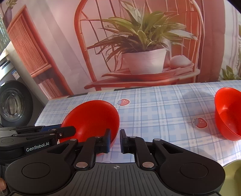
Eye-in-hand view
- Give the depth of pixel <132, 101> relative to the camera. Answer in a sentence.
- Pixel <132, 101> sits about 27.4 centimetres away.
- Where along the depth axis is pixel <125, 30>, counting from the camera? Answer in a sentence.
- The depth is 27.5 centimetres.
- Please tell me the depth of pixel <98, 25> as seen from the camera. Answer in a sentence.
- The camera is 26.9 centimetres from pixel <98, 25>.
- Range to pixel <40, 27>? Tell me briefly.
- Close to 25.9 centimetres.
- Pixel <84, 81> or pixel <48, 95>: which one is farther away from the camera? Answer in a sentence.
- That would be pixel <48, 95>.
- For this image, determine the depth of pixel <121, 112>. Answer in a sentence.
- I'd say 25.8 centimetres.
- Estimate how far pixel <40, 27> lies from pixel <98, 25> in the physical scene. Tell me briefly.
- About 21.6 centimetres, straight-line.
